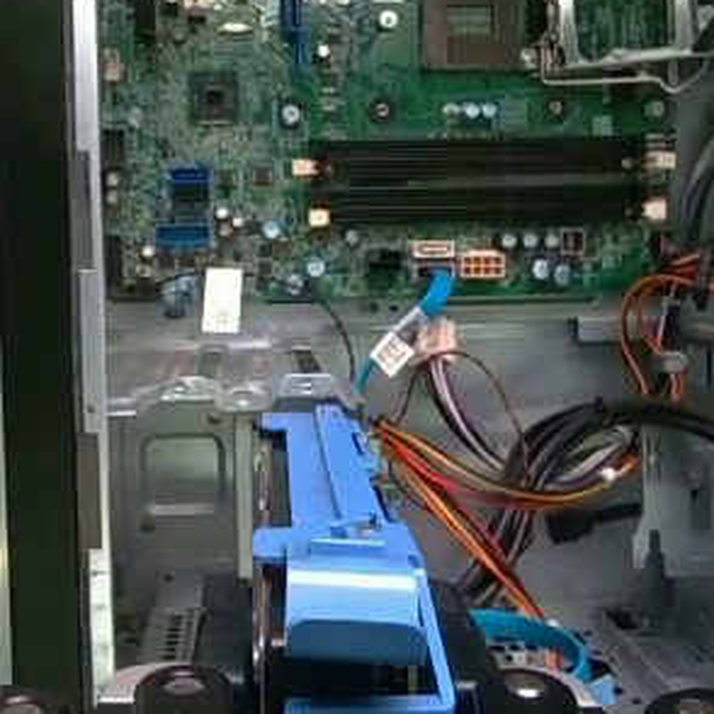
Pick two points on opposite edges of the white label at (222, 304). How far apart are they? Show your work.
Real size ≈ 2.5 cm
Edges: (220, 334), (225, 269)
Size in pixels = √((225 - 220)² + (334 - 269)²) = 65 px
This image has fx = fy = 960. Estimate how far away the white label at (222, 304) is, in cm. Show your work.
Distance from the camera = focal length × real size / size in pixels = 960 × 2.5 / 65 = 36.9 cm
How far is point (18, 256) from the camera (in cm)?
25.3
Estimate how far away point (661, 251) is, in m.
0.405
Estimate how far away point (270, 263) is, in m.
0.409
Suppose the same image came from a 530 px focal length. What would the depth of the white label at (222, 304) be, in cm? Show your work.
Distance from the camera = focal length × real size / size in pixels = 530 × 2.5 / 65 = 20.4 cm
